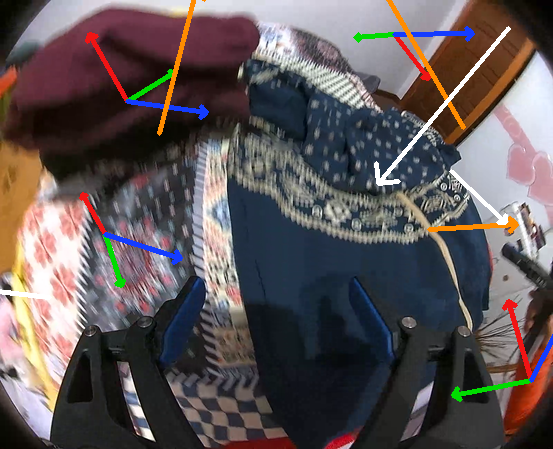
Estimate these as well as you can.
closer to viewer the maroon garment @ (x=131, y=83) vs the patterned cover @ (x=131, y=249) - The maroon garment
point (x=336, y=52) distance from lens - 57.5 cm
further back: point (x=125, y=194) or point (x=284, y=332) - Point (x=125, y=194)
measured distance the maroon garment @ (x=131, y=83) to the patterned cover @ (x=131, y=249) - 16.0 cm
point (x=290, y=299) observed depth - 17.0 cm
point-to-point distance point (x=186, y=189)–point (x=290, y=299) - 15.5 cm
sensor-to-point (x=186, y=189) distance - 21.3 cm
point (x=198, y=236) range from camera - 19.3 cm
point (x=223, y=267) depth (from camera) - 18.5 cm
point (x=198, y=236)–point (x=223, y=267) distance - 3.9 cm
